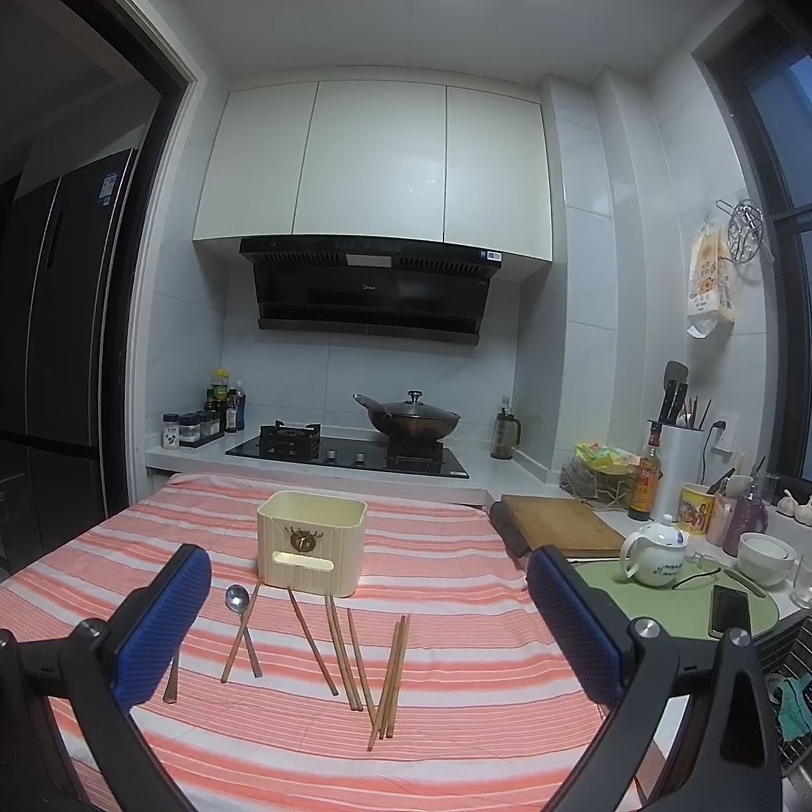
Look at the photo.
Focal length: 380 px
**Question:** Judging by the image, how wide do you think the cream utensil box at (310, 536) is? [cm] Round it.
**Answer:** Looks like 16 centimeters.

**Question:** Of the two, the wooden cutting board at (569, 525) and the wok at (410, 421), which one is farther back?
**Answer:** The farther one is the wok.

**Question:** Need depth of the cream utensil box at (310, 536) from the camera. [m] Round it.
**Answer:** The camera is 0.54 meters from the cream utensil box at (310, 536).

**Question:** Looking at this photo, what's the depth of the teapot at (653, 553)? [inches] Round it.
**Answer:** Roughly 17 inches from the viewpoint.

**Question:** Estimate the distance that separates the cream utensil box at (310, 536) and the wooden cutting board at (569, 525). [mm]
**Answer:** It comes to 520 millimeters.

